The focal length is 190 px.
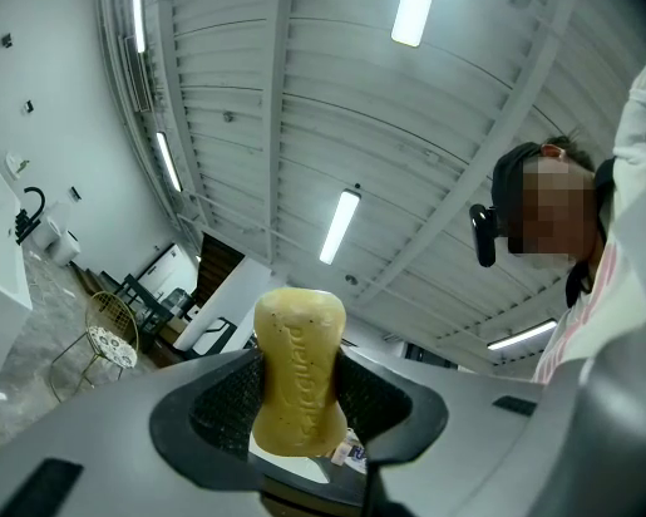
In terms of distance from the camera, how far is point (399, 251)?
2380mm

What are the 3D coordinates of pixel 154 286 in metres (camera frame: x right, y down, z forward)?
(-4.529, 0.806, 3.955)

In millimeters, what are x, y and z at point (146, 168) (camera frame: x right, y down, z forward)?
(-3585, -1874, 2677)

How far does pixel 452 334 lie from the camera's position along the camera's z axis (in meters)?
3.142

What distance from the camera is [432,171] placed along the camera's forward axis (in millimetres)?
1527

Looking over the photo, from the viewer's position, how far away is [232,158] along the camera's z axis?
231.4cm

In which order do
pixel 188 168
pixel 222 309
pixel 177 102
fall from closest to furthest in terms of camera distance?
pixel 177 102, pixel 188 168, pixel 222 309

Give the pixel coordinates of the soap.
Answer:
(297,370)

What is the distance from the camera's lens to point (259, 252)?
12.071 feet

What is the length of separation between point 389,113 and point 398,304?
283.1cm

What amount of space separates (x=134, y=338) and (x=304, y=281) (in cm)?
301.8

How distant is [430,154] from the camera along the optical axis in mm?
1428

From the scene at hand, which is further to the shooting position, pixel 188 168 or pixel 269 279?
pixel 269 279

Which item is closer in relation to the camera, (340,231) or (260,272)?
(340,231)

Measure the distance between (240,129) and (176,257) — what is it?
430.7 centimetres

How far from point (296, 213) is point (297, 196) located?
31.9cm

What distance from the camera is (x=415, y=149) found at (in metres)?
1.454

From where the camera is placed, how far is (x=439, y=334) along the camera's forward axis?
10.914 ft
